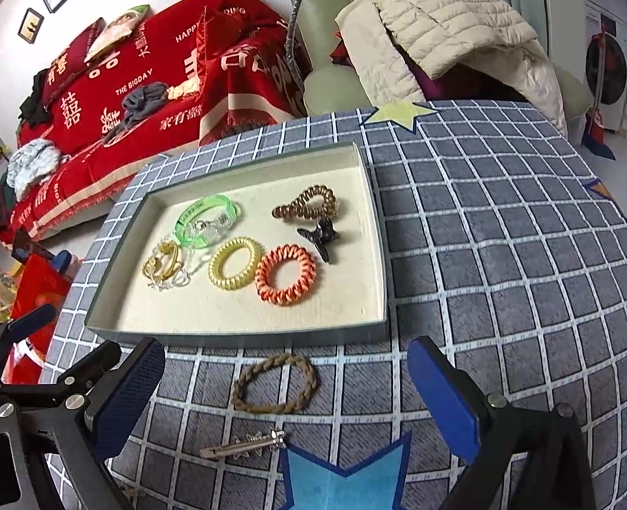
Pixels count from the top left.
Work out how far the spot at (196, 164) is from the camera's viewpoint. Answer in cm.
The depth is 43.4 cm.
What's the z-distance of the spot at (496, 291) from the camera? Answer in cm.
It's about 19.5 cm away.
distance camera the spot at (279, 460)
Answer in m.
0.158 m.
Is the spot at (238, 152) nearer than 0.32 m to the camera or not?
no
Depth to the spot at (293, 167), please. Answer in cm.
Somewhere near 32.7 cm.
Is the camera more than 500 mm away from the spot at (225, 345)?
no
